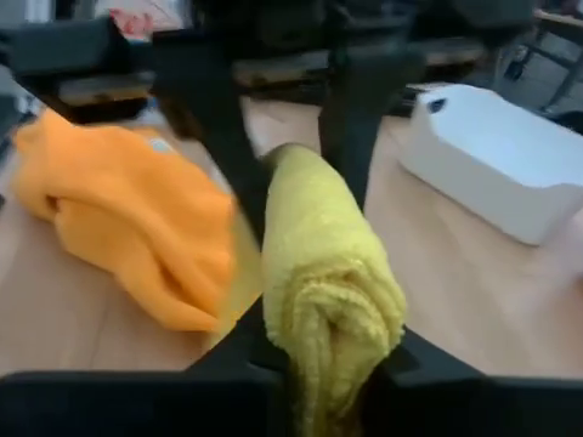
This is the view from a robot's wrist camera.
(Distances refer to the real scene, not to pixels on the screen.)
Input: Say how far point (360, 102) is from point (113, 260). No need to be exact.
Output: 203 mm
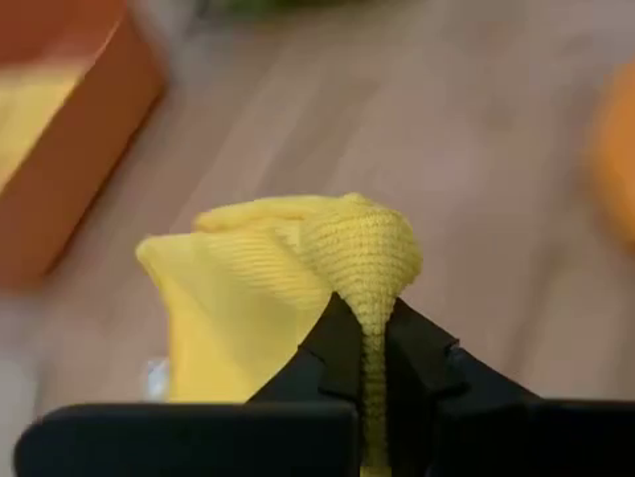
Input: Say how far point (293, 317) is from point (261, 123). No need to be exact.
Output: 233 mm
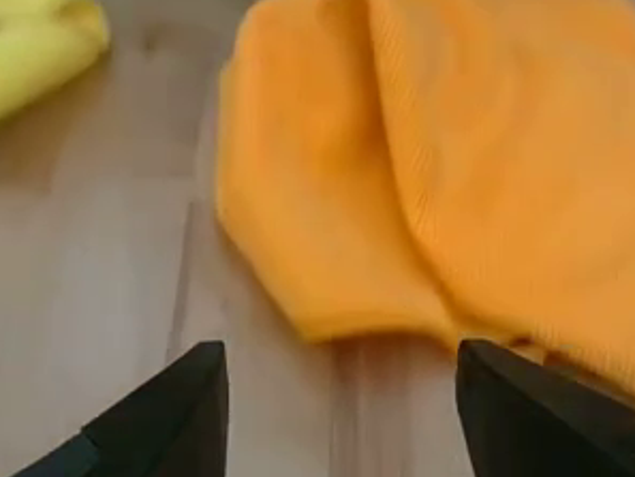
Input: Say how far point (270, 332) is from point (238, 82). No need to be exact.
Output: 82 mm
